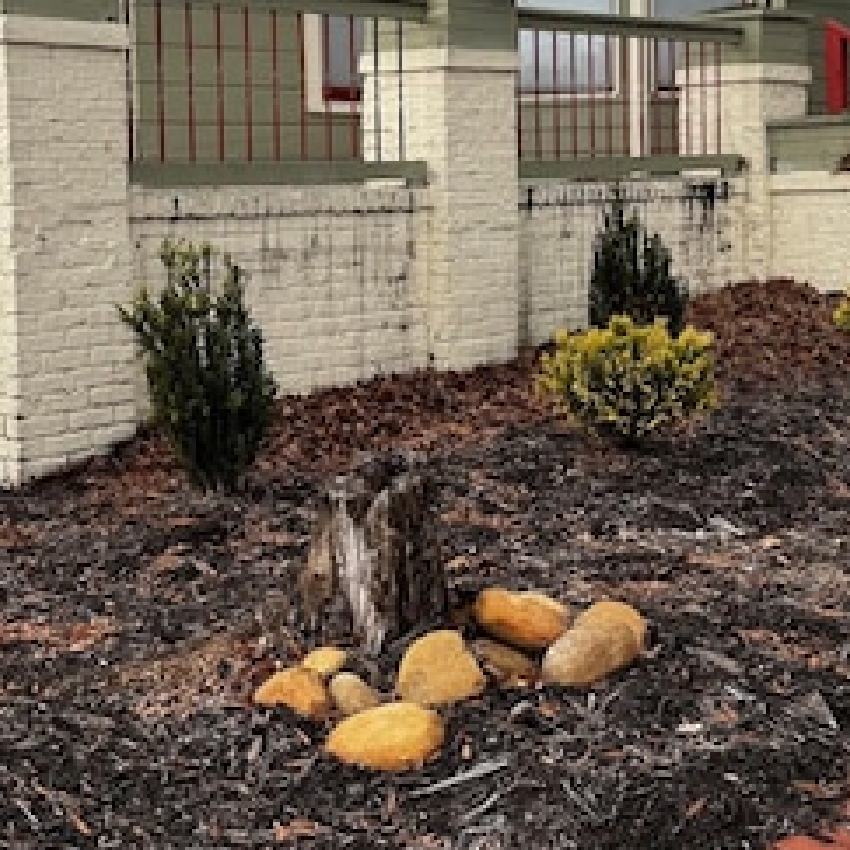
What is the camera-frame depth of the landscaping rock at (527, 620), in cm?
362.5
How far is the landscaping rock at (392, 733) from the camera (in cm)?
313.1
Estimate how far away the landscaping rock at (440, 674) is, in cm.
338.7
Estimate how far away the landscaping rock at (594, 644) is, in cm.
348.1
